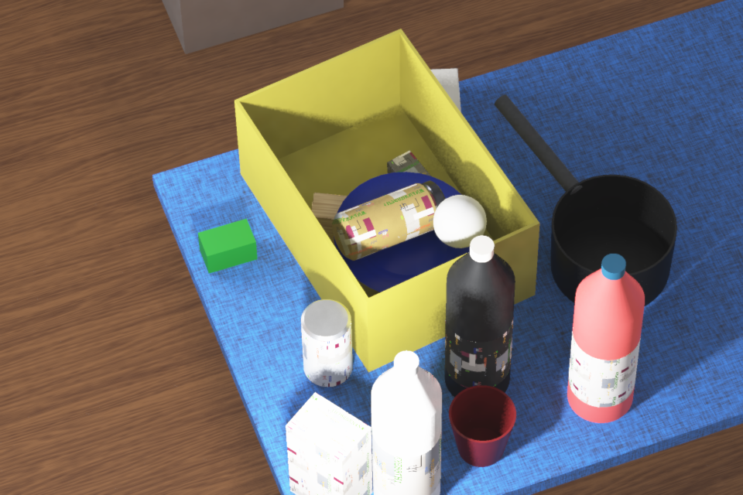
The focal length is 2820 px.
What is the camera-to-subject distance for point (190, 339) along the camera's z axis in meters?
4.934

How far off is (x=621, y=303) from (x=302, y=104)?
62.4 centimetres

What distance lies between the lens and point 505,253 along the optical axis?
3748 mm

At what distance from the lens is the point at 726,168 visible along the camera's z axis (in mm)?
3993

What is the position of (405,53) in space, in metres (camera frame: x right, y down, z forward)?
(0.047, -0.271, 3.939)

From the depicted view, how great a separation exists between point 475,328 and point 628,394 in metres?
0.247

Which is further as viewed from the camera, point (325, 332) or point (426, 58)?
point (426, 58)

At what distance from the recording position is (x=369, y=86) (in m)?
3.984

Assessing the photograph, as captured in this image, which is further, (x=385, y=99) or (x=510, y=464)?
(x=385, y=99)

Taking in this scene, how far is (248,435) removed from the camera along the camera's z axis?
4.820 metres

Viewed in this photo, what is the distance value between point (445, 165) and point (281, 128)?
23.8cm

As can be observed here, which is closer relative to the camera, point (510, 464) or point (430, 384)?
point (430, 384)

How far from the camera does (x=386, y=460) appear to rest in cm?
357.0

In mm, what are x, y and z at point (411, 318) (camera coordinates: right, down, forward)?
(53, 94, 3752)

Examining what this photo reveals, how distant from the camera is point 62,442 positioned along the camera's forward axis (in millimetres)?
4817

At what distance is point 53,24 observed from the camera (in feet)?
17.536

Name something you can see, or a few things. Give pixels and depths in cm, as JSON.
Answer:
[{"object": "bottle", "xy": [479, 319], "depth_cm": 360.2}]

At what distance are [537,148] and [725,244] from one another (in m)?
0.296
